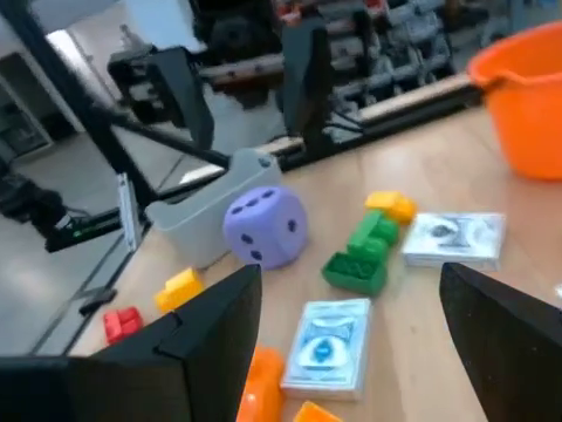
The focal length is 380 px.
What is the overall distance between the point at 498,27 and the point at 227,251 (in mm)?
3561

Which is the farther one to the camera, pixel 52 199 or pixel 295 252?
pixel 52 199

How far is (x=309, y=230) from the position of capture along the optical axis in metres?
0.531

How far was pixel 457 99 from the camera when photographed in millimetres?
663

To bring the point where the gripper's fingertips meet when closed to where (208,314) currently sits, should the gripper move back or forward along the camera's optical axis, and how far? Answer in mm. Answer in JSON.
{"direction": "back", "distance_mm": 34}

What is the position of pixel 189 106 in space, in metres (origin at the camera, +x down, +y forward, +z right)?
(-0.066, 0.245, -0.057)

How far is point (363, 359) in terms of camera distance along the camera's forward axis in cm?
31.1

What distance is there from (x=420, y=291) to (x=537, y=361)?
31.5 centimetres

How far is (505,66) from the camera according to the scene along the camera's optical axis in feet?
1.378

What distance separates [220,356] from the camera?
0.244 feet

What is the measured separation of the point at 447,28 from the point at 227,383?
2.346 metres

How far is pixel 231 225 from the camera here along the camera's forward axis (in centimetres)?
46.7

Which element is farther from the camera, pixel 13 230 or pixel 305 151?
pixel 13 230

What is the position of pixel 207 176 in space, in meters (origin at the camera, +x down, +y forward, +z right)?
(-0.074, 0.831, -0.155)

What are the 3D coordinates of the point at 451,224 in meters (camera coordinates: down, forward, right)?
(0.014, 0.389, 0.182)

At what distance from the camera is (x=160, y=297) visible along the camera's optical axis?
494 millimetres

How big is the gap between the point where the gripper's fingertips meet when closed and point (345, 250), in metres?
0.358

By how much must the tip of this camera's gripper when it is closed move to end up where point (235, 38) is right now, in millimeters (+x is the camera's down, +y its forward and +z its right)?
(-140, 161, -51)

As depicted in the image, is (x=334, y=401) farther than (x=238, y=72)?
Yes

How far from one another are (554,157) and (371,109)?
0.521 metres

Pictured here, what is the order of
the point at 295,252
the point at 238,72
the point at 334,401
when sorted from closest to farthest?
1. the point at 238,72
2. the point at 334,401
3. the point at 295,252

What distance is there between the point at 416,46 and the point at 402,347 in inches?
81.33

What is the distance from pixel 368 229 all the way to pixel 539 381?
1.201ft

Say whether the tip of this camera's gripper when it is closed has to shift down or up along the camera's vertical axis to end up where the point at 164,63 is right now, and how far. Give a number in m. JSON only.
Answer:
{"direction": "up", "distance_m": 0.117}

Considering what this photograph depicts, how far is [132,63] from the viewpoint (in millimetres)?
278

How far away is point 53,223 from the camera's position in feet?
2.741

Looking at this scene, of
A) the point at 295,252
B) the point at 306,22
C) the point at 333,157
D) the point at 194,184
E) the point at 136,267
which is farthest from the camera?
the point at 194,184
